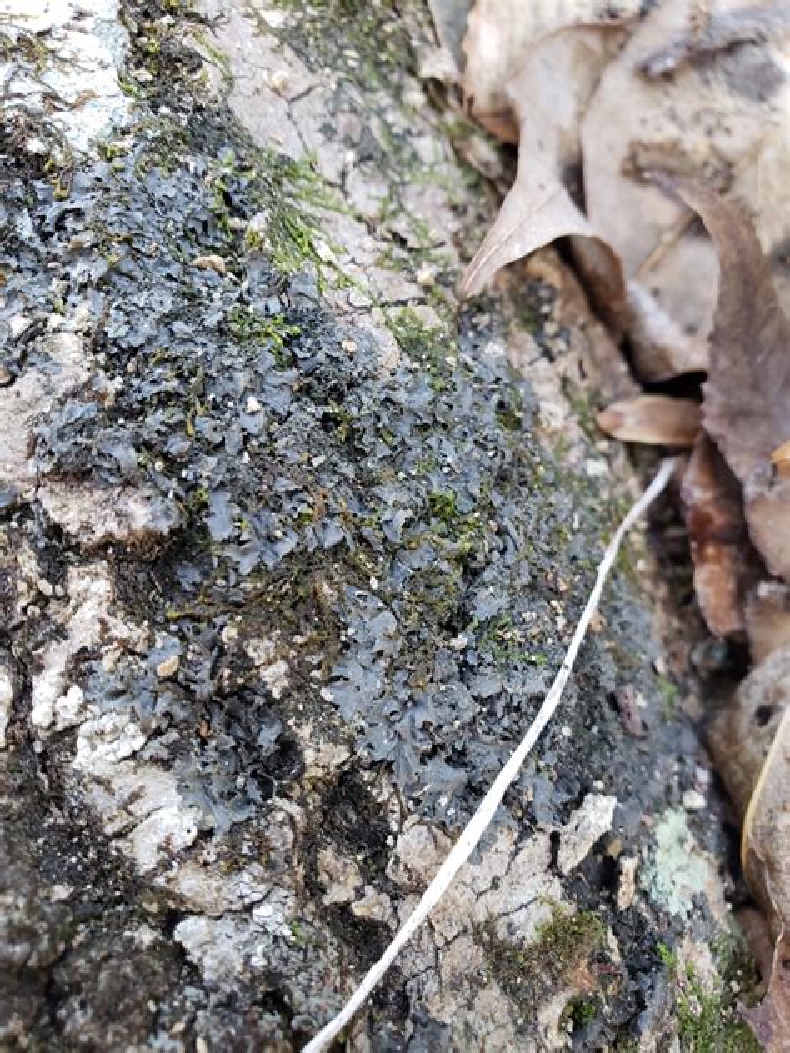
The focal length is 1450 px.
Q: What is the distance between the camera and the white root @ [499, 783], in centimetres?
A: 17.7 centimetres
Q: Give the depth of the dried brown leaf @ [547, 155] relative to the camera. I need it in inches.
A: 8.2 inches
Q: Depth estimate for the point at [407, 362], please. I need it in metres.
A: 0.190 metres
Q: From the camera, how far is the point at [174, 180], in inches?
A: 7.2 inches
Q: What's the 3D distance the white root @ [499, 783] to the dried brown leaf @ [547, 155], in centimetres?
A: 9.1 centimetres
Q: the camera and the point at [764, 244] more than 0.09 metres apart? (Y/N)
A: Y
